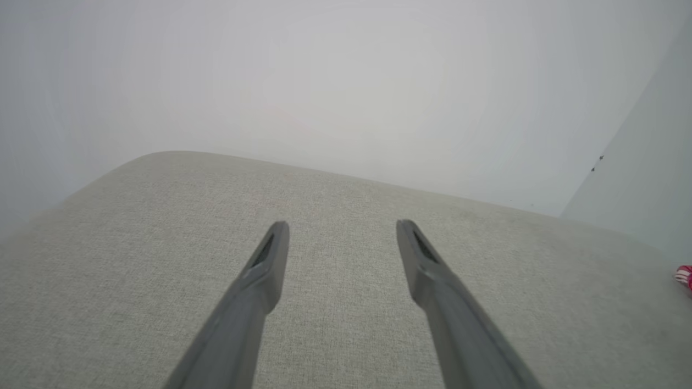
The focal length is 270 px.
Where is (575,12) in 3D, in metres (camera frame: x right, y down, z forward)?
(0.470, -0.372, 0.521)

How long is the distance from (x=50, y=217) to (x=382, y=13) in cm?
60.6

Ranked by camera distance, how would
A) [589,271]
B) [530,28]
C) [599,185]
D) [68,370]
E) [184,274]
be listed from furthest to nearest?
[599,185]
[530,28]
[589,271]
[184,274]
[68,370]

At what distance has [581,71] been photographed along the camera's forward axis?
59.0 cm

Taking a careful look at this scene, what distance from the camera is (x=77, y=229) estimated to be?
0.919 feet

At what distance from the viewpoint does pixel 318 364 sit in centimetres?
20.7

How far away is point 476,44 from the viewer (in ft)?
1.822

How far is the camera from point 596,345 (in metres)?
0.266

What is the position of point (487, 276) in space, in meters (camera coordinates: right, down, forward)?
(0.164, 0.095, 0.319)

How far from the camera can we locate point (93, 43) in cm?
52.9

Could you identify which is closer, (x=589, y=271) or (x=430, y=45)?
(x=589, y=271)

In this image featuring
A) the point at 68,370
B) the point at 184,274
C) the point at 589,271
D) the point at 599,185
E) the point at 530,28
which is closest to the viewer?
the point at 68,370

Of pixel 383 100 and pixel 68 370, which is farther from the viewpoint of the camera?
pixel 383 100

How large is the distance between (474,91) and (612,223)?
641 mm

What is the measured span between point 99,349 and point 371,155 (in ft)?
1.922

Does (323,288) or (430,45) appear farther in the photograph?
(430,45)

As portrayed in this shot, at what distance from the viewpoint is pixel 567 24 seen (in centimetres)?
53.5

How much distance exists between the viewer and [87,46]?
0.531 metres

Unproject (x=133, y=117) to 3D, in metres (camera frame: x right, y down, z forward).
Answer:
(-0.499, -0.181, 0.614)

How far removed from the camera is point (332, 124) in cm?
63.7

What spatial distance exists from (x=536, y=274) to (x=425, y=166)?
1.310 feet

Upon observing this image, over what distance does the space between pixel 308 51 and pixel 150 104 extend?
383mm

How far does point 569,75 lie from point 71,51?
1097 mm
